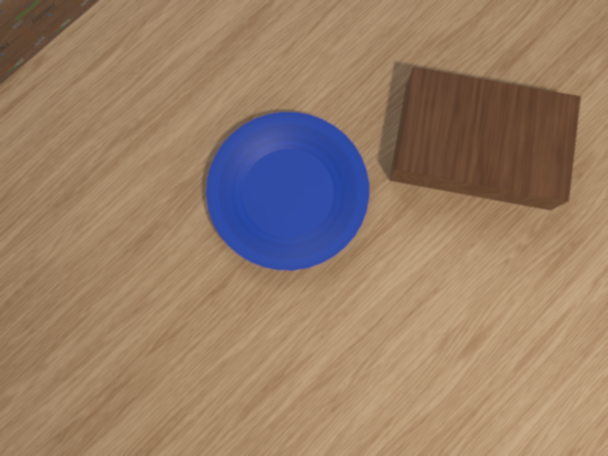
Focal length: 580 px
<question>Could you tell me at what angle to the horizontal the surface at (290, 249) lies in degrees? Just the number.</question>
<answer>22</answer>
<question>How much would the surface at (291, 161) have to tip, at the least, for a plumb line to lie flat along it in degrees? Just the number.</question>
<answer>90</answer>
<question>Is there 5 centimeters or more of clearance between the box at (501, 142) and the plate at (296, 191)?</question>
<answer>No.</answer>
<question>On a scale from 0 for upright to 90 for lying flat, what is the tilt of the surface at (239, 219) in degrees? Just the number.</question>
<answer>67</answer>
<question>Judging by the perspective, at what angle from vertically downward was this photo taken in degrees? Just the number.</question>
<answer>10</answer>
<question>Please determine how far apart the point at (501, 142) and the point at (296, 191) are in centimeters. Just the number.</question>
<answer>24</answer>
